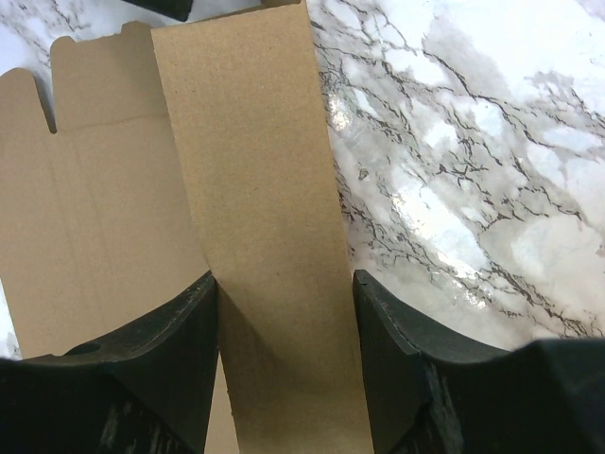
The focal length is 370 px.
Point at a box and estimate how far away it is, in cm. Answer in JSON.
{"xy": [101, 235], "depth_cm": 22.4}
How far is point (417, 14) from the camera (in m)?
0.194
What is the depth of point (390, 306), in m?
0.101
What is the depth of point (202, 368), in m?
0.111
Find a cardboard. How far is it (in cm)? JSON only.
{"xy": [240, 79], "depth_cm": 11.9}
